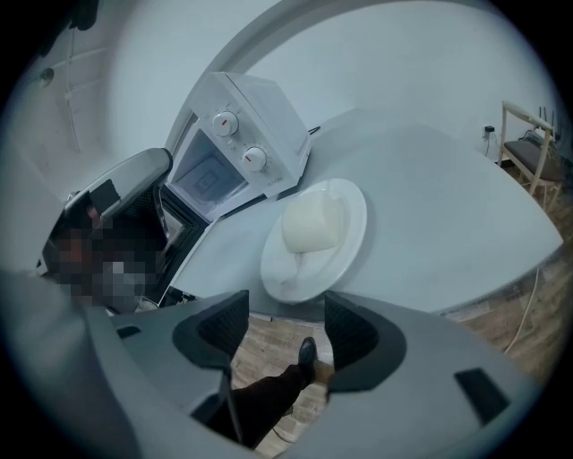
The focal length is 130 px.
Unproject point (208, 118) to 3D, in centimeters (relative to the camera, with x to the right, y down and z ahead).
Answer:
(-13.1, -18.4, 17.1)

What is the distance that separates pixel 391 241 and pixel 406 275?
3.2 cm

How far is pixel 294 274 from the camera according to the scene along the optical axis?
0.130m

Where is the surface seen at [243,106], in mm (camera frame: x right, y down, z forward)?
(-63, -181, 155)

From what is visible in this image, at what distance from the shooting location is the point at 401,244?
92 millimetres

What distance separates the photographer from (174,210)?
1.294 ft

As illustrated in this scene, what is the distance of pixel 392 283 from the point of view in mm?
80

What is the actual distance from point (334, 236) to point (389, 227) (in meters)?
0.054

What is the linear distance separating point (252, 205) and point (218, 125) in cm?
23.1

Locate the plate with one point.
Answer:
(286, 270)

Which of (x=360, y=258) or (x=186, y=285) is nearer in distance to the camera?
(x=360, y=258)

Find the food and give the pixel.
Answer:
[312, 225]

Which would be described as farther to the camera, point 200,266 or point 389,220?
point 200,266

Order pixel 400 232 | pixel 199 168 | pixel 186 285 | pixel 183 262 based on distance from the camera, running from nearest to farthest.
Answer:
pixel 400 232 → pixel 186 285 → pixel 183 262 → pixel 199 168

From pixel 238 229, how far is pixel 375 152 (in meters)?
0.330

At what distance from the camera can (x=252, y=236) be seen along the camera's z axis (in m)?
0.255

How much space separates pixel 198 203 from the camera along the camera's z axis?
1.484 ft

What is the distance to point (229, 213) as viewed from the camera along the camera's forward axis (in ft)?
1.497

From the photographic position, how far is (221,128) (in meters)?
0.169
